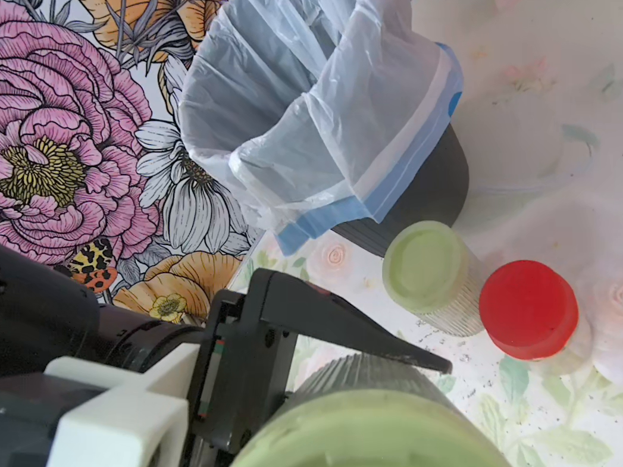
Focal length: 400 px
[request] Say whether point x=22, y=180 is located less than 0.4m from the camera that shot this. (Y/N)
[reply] N.
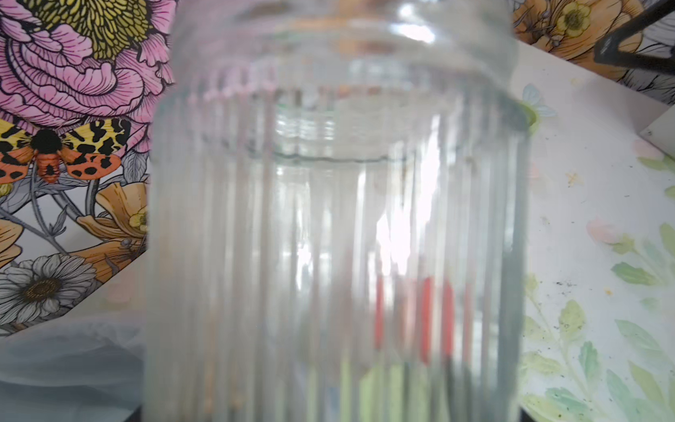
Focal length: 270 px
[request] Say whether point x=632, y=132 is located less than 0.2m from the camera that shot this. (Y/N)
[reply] N.
